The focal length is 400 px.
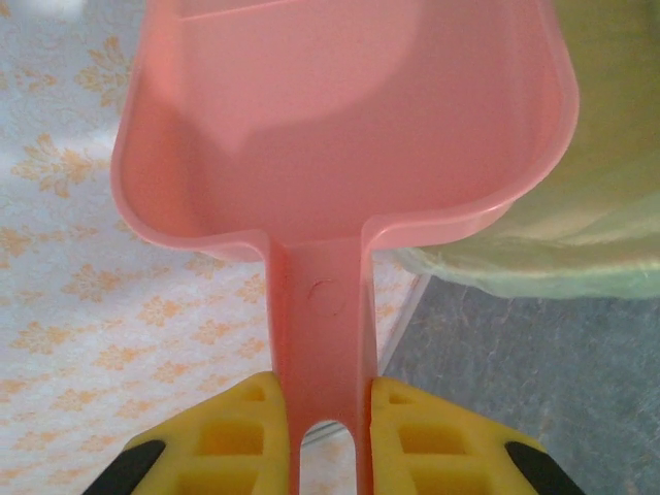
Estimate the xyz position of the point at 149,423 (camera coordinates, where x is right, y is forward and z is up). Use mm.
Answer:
(-305, 659, -295)

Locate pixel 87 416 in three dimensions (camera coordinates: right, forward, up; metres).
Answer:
(-0.355, 0.573, -0.247)

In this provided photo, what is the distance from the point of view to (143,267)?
43.7 cm

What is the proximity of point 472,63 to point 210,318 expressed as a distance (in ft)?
1.59

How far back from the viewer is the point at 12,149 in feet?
1.00

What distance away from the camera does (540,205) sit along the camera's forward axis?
0.738ft

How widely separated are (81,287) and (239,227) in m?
0.36

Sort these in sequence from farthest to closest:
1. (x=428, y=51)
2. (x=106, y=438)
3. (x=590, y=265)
1. (x=106, y=438)
2. (x=428, y=51)
3. (x=590, y=265)

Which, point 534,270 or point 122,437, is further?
point 122,437

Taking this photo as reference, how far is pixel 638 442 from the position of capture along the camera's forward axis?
40.8cm

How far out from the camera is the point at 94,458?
0.66m

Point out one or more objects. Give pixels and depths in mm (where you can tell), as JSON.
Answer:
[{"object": "cream ribbed wastebasket", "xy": [598, 206]}, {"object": "pink plastic dustpan", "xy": [340, 134], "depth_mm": 144}]

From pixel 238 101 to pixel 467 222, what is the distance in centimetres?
10.2

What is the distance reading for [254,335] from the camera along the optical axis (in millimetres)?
617

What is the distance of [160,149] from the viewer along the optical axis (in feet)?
0.48

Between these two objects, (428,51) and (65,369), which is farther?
(65,369)

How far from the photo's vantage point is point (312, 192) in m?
0.14

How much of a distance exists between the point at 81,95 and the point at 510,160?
1.026 ft
